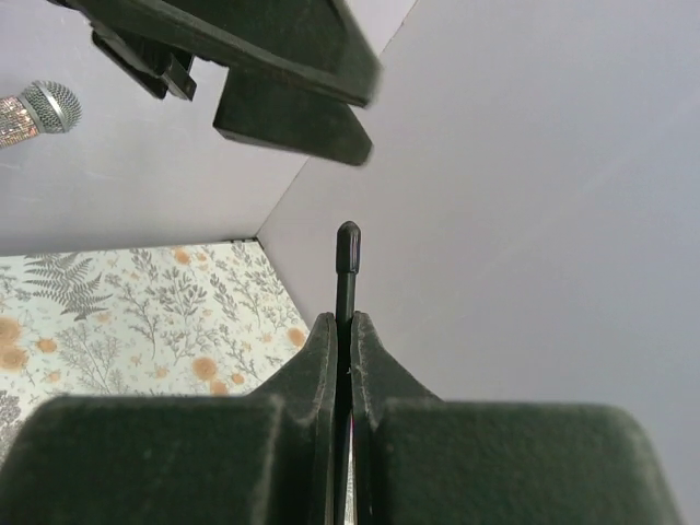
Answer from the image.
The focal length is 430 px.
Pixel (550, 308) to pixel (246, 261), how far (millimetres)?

About 570 mm apart.

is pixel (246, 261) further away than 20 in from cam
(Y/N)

Y

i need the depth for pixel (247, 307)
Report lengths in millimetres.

About 798 mm.

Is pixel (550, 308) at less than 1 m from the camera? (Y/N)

Y

